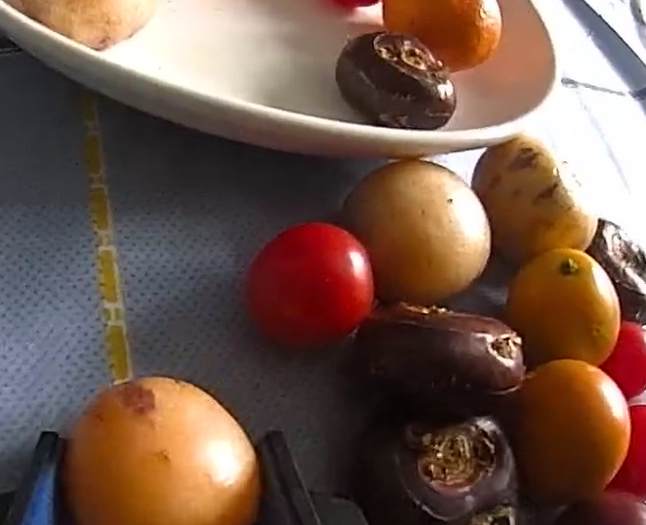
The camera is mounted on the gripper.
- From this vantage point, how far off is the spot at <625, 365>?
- 17.2 centimeters
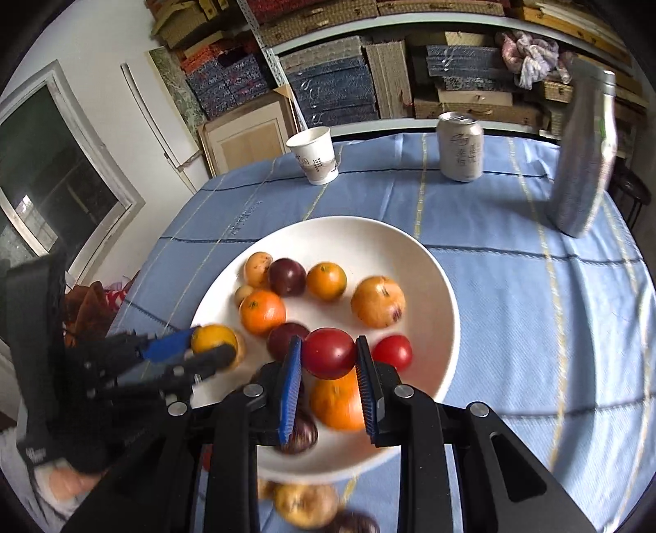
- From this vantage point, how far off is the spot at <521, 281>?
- 19.4 centimeters
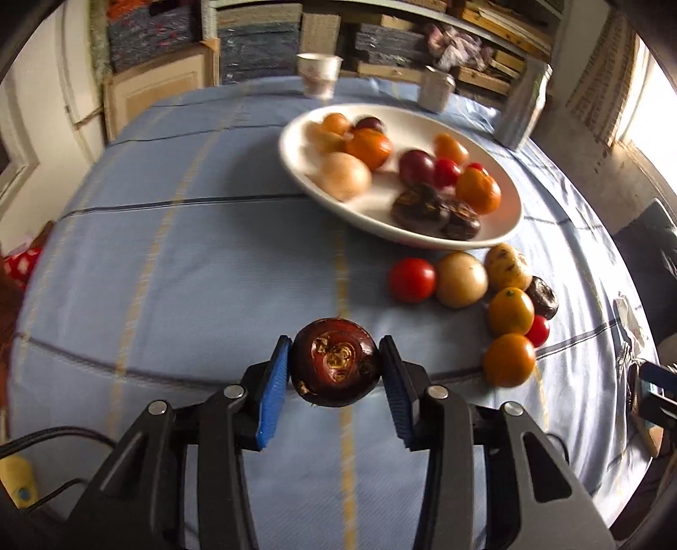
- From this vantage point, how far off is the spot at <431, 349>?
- 16.0 centimeters
